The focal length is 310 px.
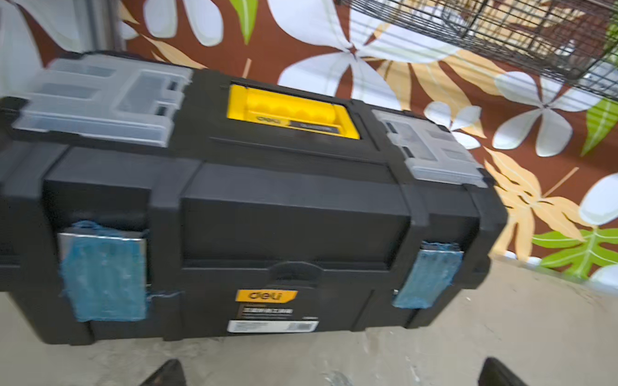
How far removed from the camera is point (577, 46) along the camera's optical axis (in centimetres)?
35.5

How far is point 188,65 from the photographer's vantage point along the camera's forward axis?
0.45 metres

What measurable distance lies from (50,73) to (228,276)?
187 millimetres

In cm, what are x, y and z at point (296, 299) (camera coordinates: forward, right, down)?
(28.1, -1.0, 9.0)

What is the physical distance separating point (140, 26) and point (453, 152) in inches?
16.71

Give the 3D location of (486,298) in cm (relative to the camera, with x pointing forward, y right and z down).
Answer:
(42.7, 25.8, 14.4)

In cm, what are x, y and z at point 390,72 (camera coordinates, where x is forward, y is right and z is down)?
(41.7, 11.2, -15.2)

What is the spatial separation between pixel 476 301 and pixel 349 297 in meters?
0.24

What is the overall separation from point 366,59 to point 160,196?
0.32 meters

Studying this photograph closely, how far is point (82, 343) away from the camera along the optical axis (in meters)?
0.28

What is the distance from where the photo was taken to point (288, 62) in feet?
1.42

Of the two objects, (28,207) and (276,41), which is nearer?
(28,207)

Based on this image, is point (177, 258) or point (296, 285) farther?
point (296, 285)

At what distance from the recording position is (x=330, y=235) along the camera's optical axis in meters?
0.24

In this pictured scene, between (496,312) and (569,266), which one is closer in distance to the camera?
(496,312)

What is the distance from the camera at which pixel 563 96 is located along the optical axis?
394 mm

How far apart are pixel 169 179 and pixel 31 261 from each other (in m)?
0.09

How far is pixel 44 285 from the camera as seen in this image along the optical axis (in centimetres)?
21.4

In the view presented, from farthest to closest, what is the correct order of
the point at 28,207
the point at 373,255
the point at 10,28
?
the point at 10,28
the point at 373,255
the point at 28,207

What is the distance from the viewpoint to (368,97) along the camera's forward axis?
0.44m

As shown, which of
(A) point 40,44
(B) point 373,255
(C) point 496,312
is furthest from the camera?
(C) point 496,312

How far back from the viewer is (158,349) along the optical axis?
29.4 centimetres

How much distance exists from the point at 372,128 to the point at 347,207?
0.12 m
